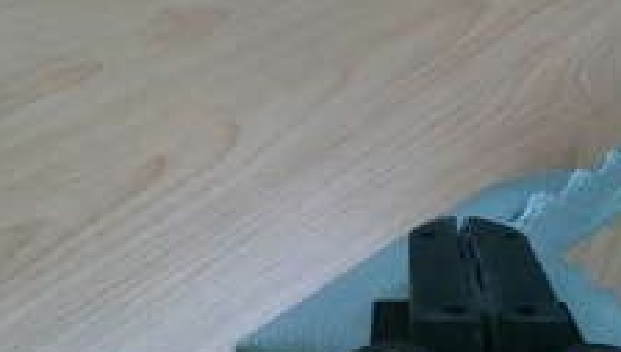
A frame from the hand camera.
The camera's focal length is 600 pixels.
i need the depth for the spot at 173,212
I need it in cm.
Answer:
21.7 centimeters
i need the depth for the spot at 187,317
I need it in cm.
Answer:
18.9 centimeters
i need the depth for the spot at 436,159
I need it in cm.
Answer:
25.1 centimeters
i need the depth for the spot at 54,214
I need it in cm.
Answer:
21.1 centimeters
